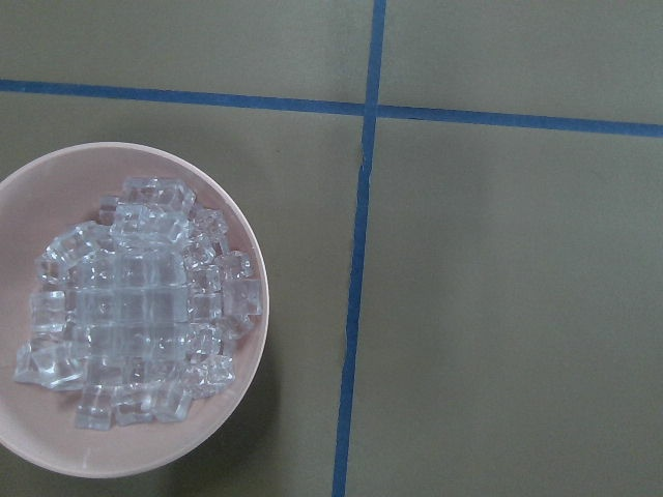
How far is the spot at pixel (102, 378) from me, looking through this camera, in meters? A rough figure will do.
0.33 meters
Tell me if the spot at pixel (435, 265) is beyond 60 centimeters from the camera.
No
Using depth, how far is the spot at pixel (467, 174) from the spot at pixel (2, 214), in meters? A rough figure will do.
0.33 meters
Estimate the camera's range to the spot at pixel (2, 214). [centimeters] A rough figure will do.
31 centimeters
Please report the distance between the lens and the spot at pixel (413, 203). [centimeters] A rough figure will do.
39 centimeters
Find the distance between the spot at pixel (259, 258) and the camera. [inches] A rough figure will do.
11 inches
